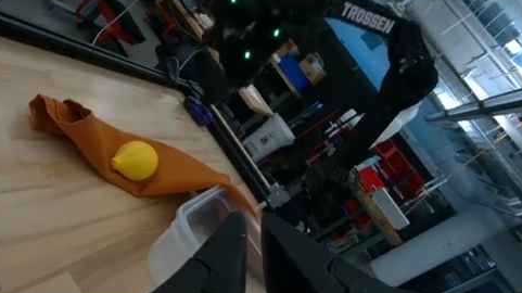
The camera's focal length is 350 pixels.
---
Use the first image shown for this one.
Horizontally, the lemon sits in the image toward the left.
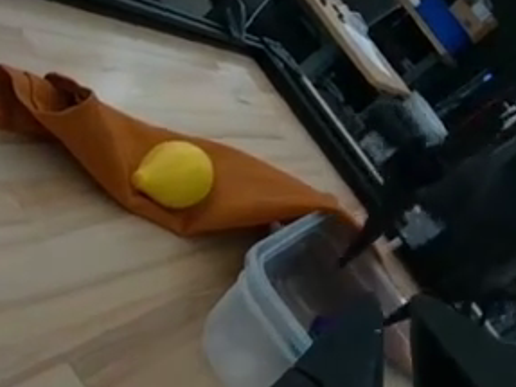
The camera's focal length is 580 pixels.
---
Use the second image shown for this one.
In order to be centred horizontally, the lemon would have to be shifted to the right.
